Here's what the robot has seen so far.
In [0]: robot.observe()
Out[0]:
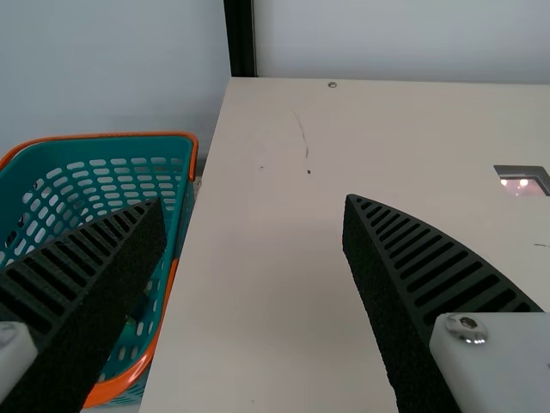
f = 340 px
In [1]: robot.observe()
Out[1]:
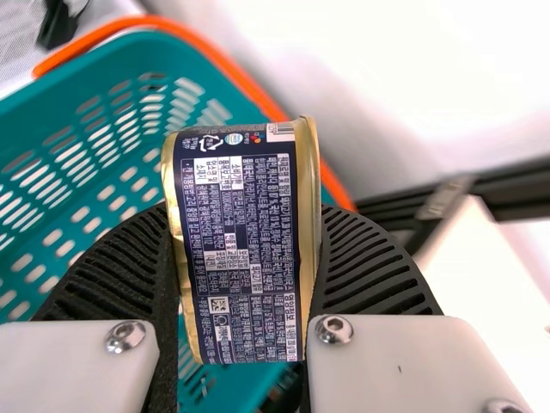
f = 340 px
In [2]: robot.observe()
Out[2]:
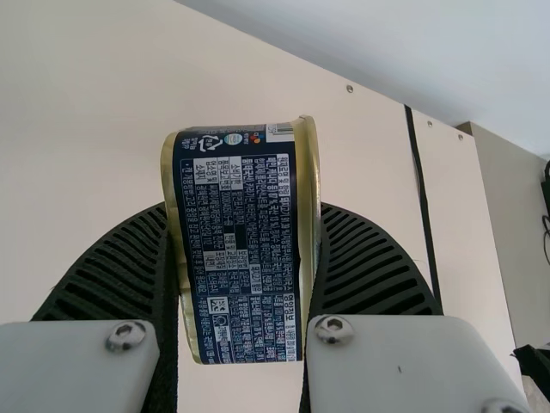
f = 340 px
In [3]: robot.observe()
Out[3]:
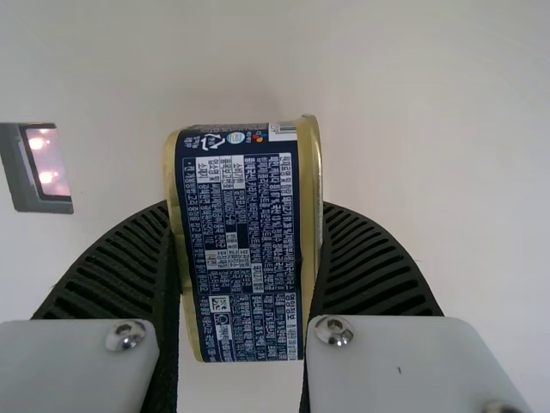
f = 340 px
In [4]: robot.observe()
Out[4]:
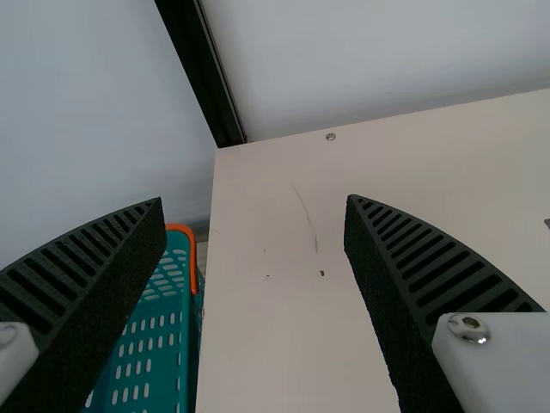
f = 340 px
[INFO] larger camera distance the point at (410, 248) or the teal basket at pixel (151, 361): The teal basket at pixel (151, 361)
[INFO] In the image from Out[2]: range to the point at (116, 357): 6.1 cm
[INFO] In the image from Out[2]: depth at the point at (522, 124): 89.4 cm
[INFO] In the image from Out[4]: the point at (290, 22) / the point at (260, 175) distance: 19.7 cm
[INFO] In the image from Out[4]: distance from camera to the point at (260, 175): 45.6 cm
